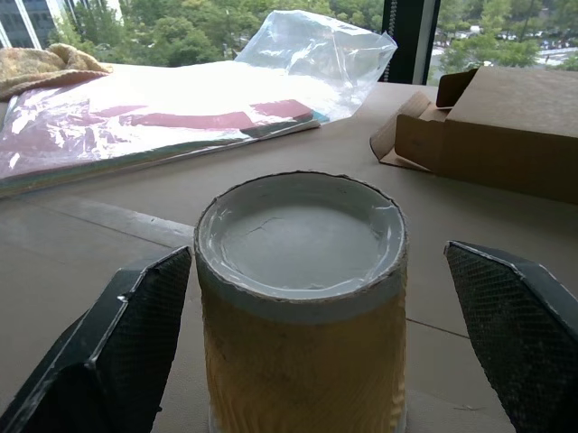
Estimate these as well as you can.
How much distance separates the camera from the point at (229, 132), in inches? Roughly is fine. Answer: The camera is 12 in from the point at (229, 132).
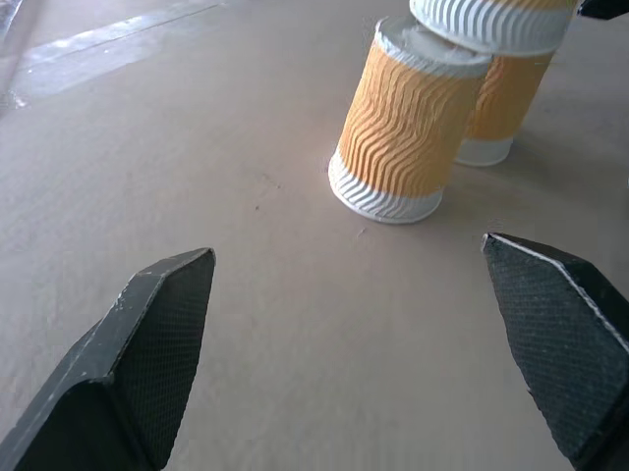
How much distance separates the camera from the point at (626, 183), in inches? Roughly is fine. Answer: The camera is 11 in from the point at (626, 183).
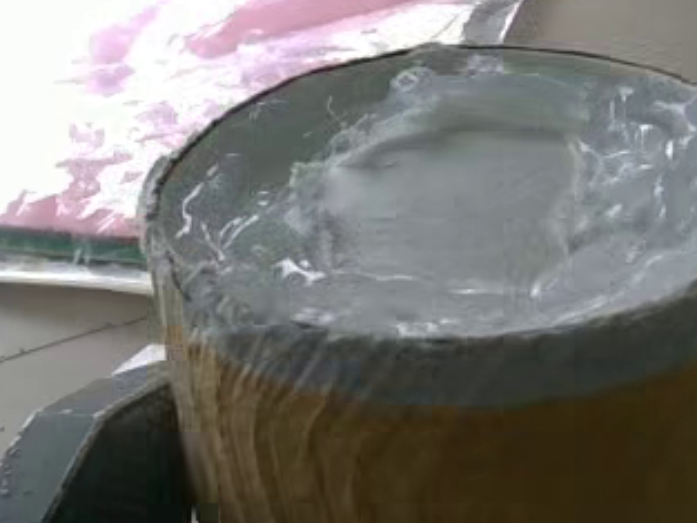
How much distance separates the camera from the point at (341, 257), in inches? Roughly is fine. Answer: The camera is 3 in from the point at (341, 257).
